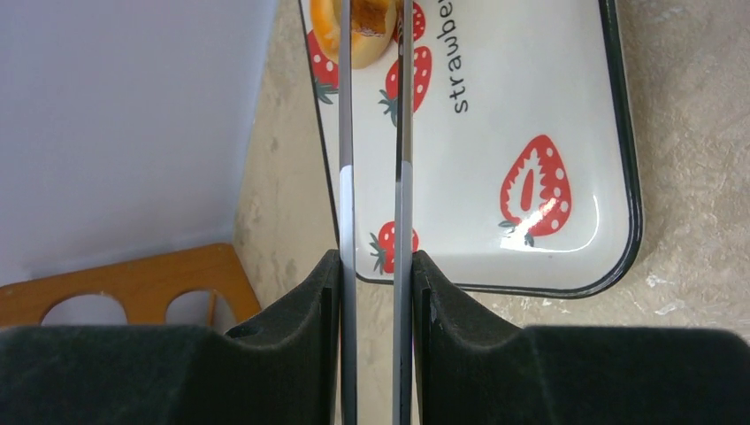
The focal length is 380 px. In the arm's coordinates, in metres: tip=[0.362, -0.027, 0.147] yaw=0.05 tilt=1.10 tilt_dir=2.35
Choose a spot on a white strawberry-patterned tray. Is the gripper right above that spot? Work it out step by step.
White strawberry-patterned tray: pixel (530, 219)
Spot straight below the gripper: (548, 221)
Gap right in the picture ≈ -0.012 m
Gap up in the picture ≈ 0.000 m
Picture right, in the arm's axes = (cos(yaw), sin(yaw)) = (cos(0.05), sin(0.05)) = (0.999, 0.050)
Picture up, in the arm's axes = (-sin(yaw), cos(yaw)) = (-0.050, 0.999)
Move = gap right * picture right + gap up * picture up = -0.012 * (0.999, 0.050) + 0.000 * (-0.050, 0.999) = (-0.012, -0.001) m
New position = tip + move = (0.362, -0.027) + (-0.012, -0.001) = (0.350, -0.028) m
Length of the move = sqrt((-0.012)^2 + (-0.001)^2) = 0.012 m
Lined up (within 0.02 m)? 0.012 < 0.02, so yes
